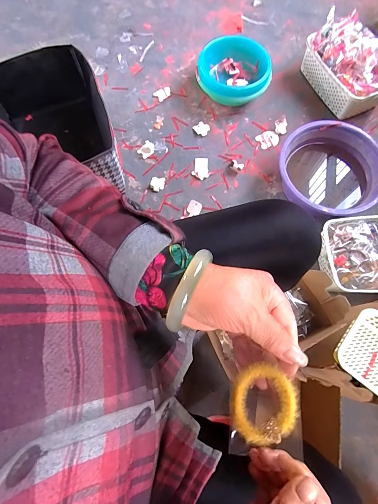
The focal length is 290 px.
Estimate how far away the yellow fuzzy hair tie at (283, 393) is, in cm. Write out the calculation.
Edges: (264, 362), (264, 447)
Physical span ≈ 7.0 cm
Apparent span = 447 - 362 = 85 px
Distance from the camera = focal length × physical span / apparent span = 290 × 7.0 / 85 = 23.9 cm
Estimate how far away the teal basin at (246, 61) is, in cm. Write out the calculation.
Edges: (195, 70), (272, 70)
Physical span ≈ 25.2 cm
Apparent span = 272 - 195 = 77 px
Distance from the camera = focal length × physical span / apparent span = 290 × 25.2 / 77 = 94.9 cm
